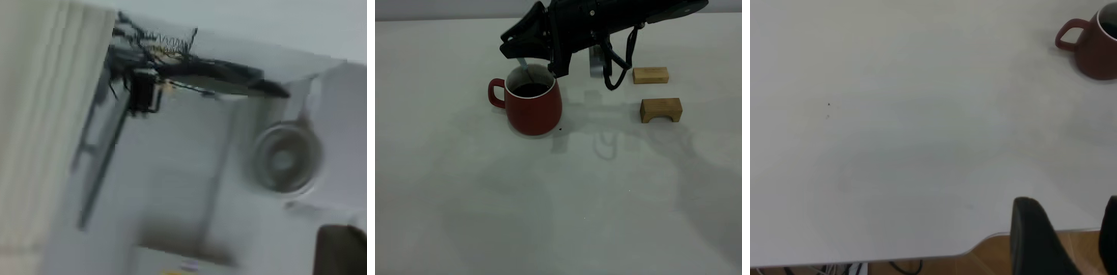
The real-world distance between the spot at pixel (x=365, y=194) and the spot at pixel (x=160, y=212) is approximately 1.2 metres.
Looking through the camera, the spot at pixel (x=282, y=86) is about 1.8 metres away.
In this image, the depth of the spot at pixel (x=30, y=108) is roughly 0.8 metres.
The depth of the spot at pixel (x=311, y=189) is 2.7 metres.
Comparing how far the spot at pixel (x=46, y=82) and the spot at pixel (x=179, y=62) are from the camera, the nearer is the spot at pixel (x=46, y=82).
